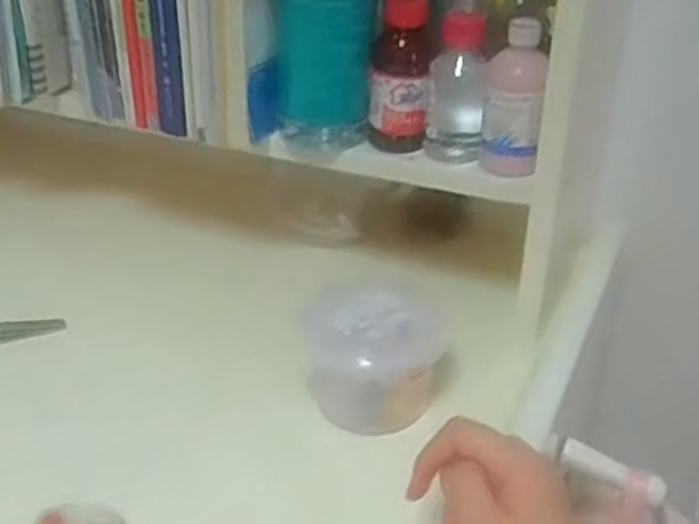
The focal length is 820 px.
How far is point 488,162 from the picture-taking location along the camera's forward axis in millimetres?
574

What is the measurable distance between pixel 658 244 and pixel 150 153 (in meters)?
0.528

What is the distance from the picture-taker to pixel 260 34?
583 millimetres

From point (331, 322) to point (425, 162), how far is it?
14.5cm

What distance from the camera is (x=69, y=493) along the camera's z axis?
21.73 inches

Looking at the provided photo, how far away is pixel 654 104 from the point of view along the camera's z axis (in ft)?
2.234

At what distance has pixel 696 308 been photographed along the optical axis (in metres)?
0.719

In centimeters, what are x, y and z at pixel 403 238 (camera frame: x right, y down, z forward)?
(4.9, -2.1, 74.5)

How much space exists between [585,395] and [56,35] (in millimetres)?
573

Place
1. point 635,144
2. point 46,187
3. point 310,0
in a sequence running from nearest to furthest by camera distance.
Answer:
point 310,0 → point 635,144 → point 46,187

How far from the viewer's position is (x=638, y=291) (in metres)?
0.752

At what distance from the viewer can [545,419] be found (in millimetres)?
489

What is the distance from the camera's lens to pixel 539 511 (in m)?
0.376

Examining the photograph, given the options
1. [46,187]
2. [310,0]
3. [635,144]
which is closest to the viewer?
[310,0]

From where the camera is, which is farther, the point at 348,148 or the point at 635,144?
the point at 635,144

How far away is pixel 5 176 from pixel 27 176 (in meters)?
0.022

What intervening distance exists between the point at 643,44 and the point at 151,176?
49.8 cm

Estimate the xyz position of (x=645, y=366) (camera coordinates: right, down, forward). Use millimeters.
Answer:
(277, 98, 761)

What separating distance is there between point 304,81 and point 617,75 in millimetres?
284

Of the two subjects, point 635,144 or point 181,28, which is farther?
point 635,144

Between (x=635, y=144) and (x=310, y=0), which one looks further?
(x=635, y=144)

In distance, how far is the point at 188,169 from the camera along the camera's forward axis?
873 millimetres

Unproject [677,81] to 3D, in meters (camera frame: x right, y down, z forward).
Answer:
(0.266, -0.146, 0.659)
